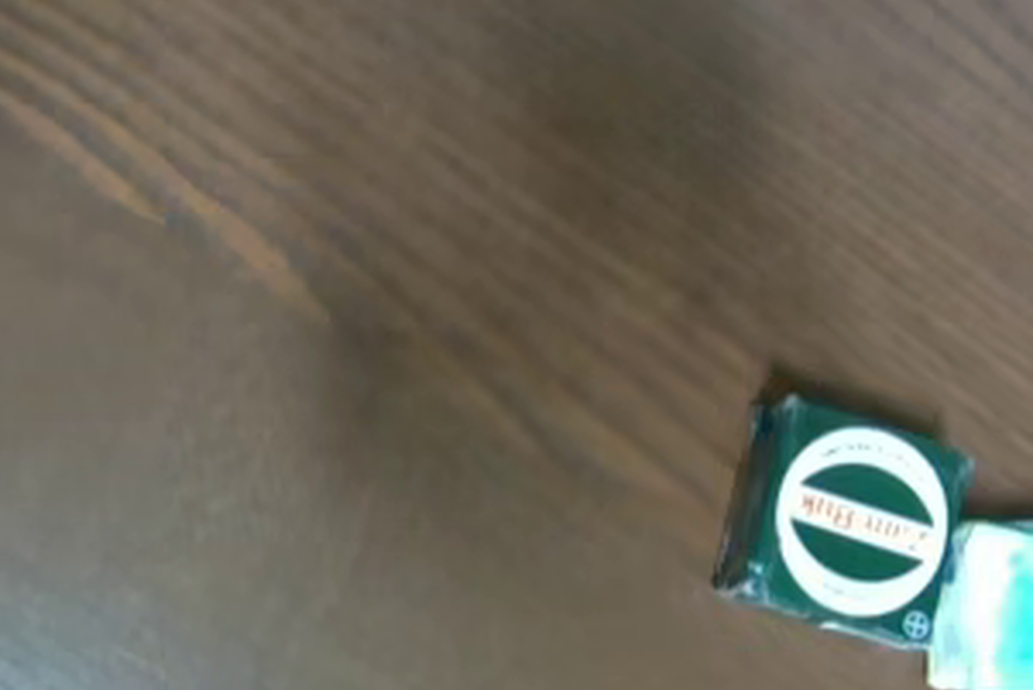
> is the green box at (845,506) over 10 cm wide
no
